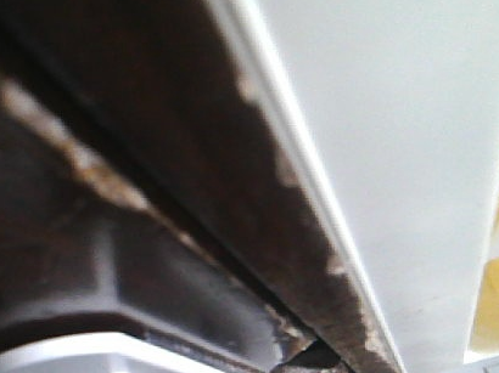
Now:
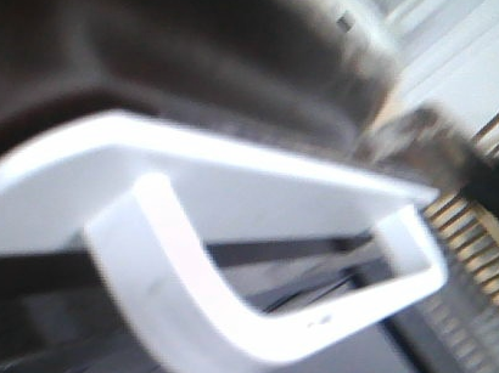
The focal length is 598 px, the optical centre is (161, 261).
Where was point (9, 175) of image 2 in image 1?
moved
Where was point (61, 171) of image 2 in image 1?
moved
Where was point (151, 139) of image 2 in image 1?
moved
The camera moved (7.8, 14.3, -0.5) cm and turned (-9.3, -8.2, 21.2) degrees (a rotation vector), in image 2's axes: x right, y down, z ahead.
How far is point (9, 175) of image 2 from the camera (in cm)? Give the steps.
Same point in image 1: it moved, so can't triangulate
Depth ~ 6.9 cm
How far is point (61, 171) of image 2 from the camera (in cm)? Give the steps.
Same point in image 1: it moved, so can't triangulate
Depth ~ 7.1 cm
